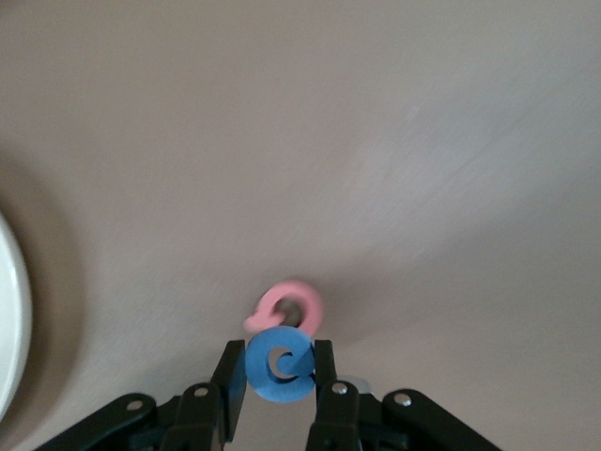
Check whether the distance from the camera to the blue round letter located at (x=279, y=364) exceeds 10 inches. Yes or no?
No
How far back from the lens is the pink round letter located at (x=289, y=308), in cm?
19.7 centimeters
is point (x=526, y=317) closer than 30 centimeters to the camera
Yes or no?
Yes
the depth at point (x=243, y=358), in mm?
153 millimeters
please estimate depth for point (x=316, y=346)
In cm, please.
15.0 centimeters
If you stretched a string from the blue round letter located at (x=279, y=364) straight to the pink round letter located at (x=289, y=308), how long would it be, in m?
0.041 meters
